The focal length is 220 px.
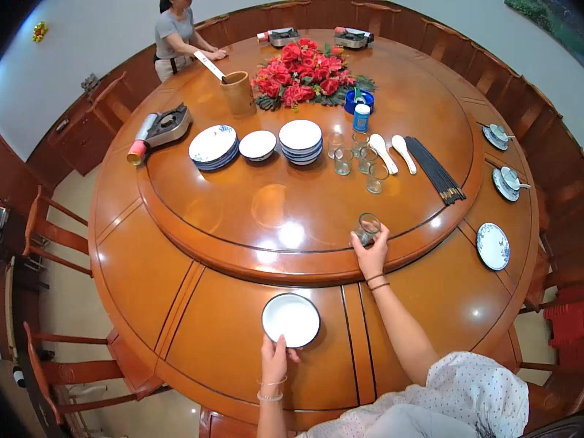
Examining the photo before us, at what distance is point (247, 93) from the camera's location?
68.6cm

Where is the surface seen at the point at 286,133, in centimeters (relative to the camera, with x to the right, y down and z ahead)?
(-1.7, -22.8, 56.7)

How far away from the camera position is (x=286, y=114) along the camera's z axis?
2.536ft

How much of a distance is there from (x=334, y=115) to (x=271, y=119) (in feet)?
0.769

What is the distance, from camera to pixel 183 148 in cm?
72.9

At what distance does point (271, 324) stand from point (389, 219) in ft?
1.255

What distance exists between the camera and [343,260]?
489 millimetres

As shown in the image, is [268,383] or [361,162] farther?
[361,162]

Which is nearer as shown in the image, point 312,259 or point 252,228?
point 312,259

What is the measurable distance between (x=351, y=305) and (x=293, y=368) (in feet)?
0.704

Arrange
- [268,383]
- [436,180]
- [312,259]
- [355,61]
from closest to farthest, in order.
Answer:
1. [268,383]
2. [312,259]
3. [436,180]
4. [355,61]

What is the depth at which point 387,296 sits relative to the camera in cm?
39.3

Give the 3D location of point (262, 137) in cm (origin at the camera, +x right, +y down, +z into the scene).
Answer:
(-8.9, -24.6, 64.0)

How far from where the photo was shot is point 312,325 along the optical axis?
38.5 centimetres

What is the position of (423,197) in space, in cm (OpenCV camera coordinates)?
(37.0, -6.3, 55.2)

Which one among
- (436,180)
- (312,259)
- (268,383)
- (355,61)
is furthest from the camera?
(355,61)

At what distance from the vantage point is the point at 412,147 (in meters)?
0.617

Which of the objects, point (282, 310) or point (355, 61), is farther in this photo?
point (355, 61)

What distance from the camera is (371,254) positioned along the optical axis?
1.452ft

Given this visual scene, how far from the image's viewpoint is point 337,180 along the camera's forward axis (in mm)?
609

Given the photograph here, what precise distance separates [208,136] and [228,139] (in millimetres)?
78

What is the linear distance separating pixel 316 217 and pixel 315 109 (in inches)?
17.74

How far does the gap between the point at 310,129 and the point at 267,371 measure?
0.572 m
